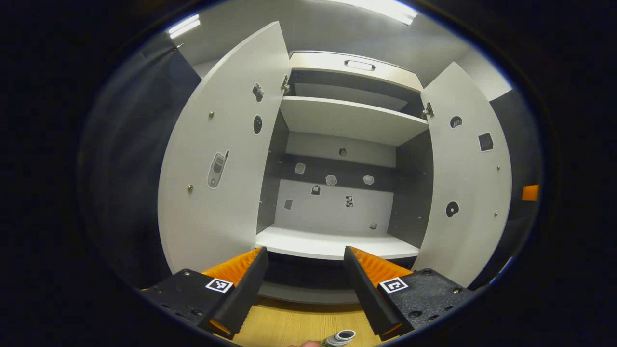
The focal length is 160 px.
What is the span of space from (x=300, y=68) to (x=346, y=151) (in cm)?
42.4

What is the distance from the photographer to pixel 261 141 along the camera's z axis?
1.050 feet

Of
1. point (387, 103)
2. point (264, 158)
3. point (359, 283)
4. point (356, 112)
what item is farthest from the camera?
point (387, 103)

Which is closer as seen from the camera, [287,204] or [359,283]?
[359,283]

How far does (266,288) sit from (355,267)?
17.79 inches

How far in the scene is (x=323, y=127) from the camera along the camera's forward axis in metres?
0.581

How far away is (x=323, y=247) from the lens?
389 millimetres

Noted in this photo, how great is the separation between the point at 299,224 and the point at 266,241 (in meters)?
0.268

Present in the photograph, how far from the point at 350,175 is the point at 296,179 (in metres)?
0.228

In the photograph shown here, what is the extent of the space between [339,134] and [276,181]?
0.341 m

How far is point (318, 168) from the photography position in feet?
2.072

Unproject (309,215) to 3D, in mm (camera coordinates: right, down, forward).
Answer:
(9, 190, 624)

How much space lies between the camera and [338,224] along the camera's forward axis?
615mm

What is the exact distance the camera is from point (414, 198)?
437mm

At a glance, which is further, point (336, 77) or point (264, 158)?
point (336, 77)

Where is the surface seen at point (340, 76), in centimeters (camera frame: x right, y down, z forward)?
(12.0, -40.3, 43.7)

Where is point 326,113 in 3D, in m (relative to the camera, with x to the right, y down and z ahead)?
(0.062, -0.230, 0.462)

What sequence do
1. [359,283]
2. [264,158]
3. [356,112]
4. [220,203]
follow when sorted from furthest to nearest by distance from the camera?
[356,112] > [264,158] > [220,203] > [359,283]

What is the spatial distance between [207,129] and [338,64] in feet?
1.703

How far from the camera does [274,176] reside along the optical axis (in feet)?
1.777

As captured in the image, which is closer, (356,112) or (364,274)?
(364,274)

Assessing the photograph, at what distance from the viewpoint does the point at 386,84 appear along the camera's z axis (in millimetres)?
410

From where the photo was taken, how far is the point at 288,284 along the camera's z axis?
0.413 m
